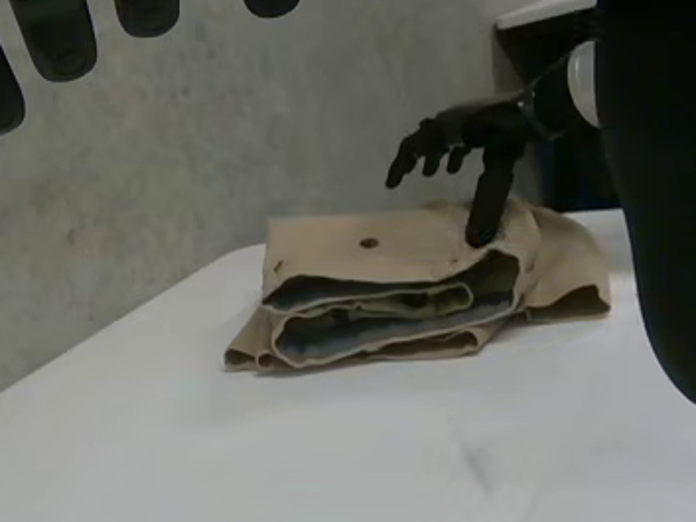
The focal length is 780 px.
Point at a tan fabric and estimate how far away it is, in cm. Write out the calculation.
Location: (393, 284)
Endpoints: (263, 295), (605, 268)
Size in pixels = sqrt((605 - 263)^2 + (295 - 268)^2) = 343 px
Physical size: about 24.8 cm
Depth = focal length * physical size / size in pixels = 780 * 24.8 / 343 = 56.4 cm
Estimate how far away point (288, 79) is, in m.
1.103
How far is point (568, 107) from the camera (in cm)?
55.5
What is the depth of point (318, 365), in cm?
59.1
